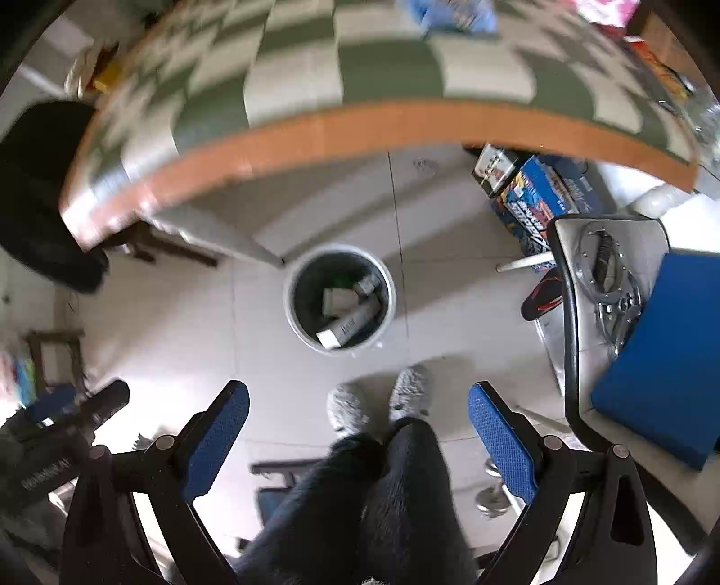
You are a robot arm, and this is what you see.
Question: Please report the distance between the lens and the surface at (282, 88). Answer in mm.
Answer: 152 mm from the camera.

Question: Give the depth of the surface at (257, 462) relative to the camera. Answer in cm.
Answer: 88.5 cm from the camera.

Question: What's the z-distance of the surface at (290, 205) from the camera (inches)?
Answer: Estimated at 36.6 in.

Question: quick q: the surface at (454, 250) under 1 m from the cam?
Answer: Yes

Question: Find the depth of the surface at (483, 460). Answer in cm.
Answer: Maybe 79.2 cm.

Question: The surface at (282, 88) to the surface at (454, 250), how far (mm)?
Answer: Around 795 mm.

